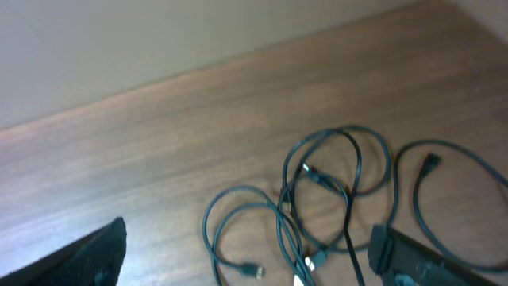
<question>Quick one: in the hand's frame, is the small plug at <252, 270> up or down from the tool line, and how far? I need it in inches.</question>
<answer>down: 8.4</answer>
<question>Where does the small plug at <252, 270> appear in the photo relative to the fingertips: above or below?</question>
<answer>below</answer>
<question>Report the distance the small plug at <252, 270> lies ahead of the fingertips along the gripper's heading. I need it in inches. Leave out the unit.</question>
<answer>6.2</answer>
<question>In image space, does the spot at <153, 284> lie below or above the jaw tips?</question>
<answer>below</answer>
